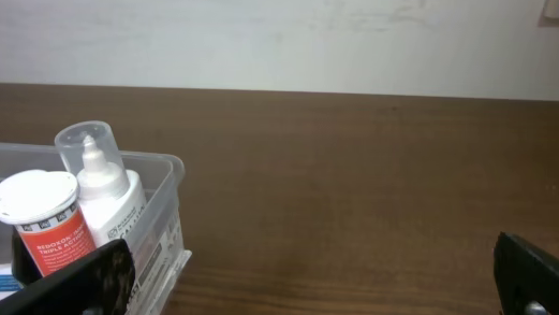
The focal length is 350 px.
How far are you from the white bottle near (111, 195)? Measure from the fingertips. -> 16.9 cm.
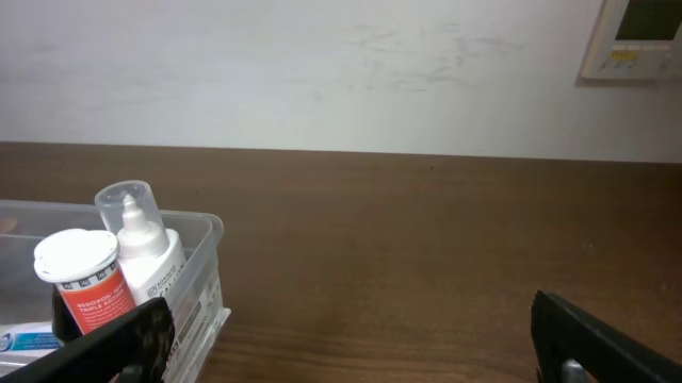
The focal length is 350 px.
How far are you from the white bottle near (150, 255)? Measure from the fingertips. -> 17.0 cm.
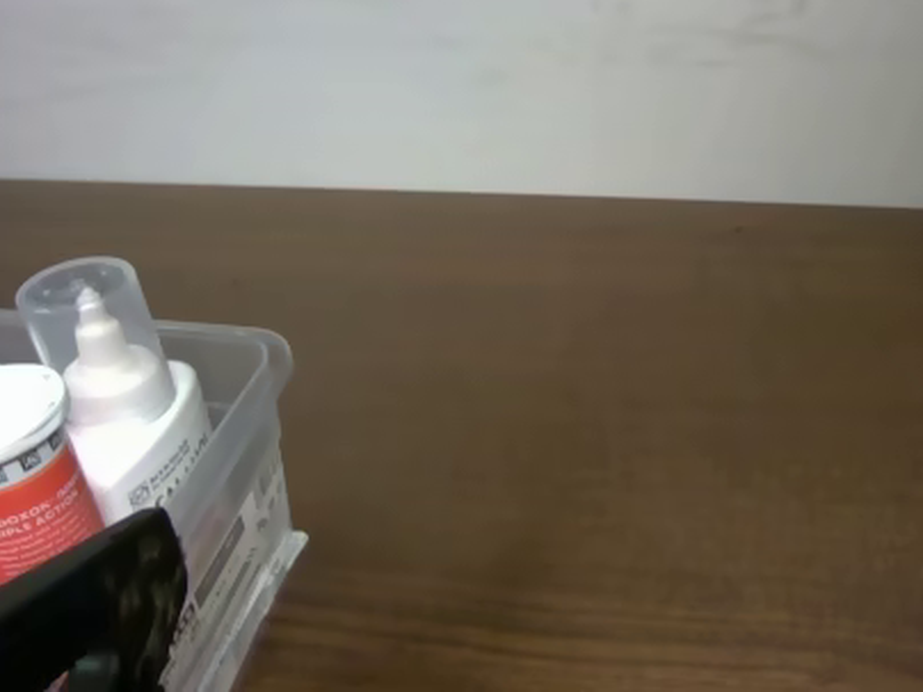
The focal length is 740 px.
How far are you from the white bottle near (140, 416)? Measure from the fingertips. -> 17.0 cm.
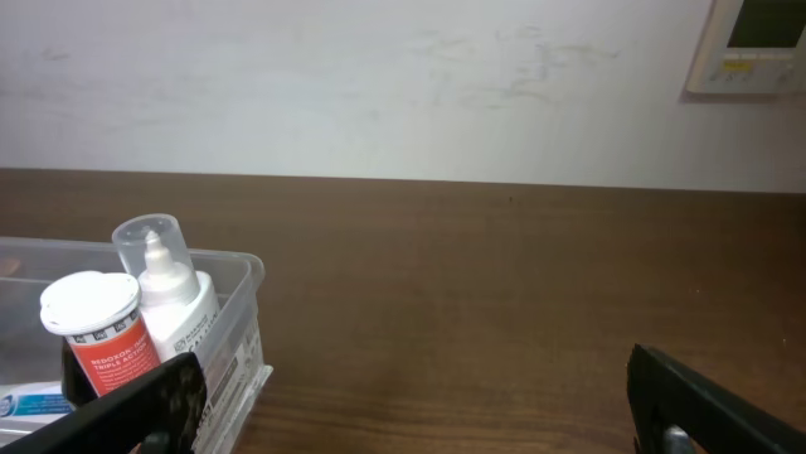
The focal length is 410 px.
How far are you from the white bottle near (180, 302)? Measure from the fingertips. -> 17.0 cm.
